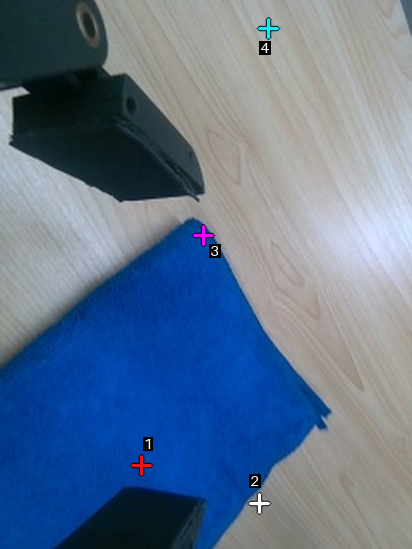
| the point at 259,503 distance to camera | 22 cm |
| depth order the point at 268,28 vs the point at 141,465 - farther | The point at 268,28 |
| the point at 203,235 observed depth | 17 cm |
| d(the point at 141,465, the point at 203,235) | 12 cm |
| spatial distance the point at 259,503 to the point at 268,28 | 27 cm |
